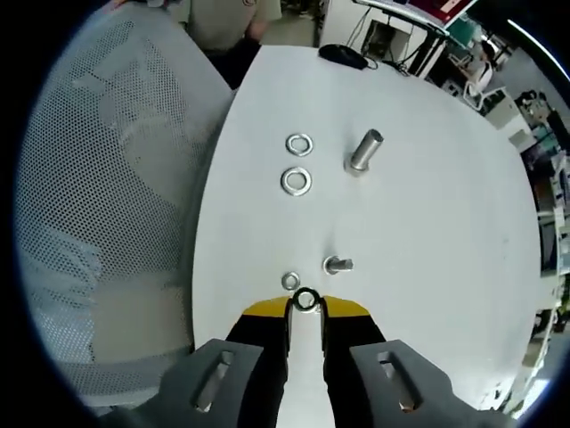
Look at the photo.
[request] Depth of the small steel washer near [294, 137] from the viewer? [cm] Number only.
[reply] 23.8
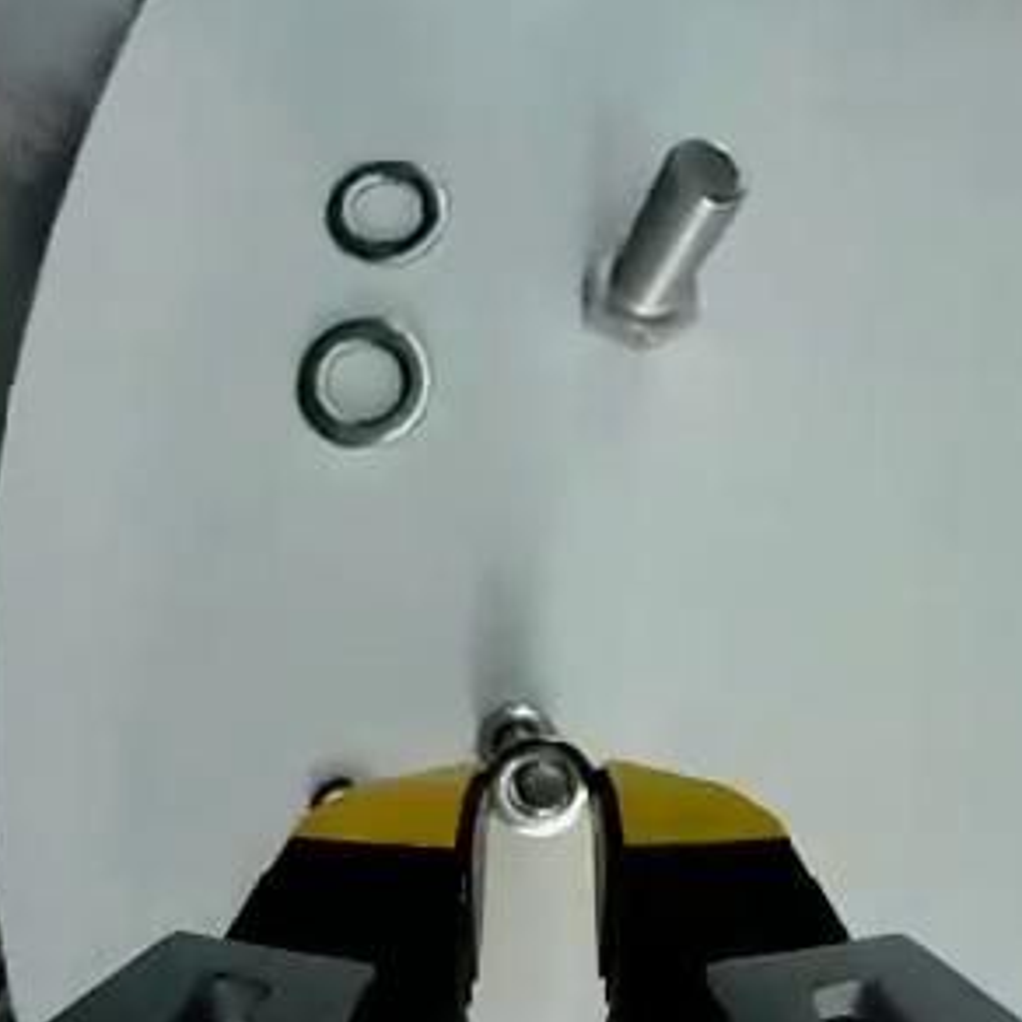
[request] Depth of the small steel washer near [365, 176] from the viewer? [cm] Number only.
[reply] 21.3
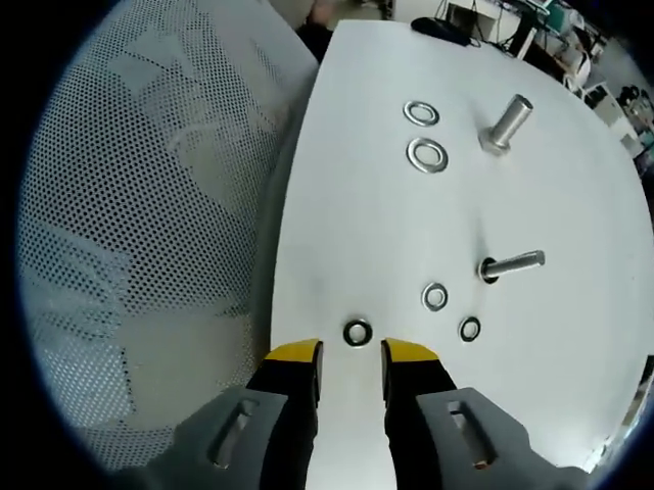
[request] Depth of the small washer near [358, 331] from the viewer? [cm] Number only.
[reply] 13.6
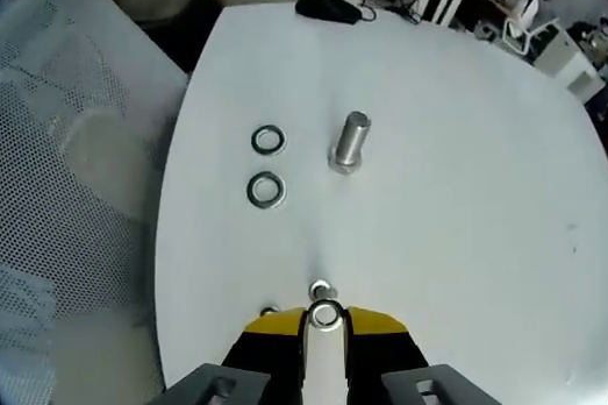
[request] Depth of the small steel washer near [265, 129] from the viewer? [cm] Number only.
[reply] 24.6
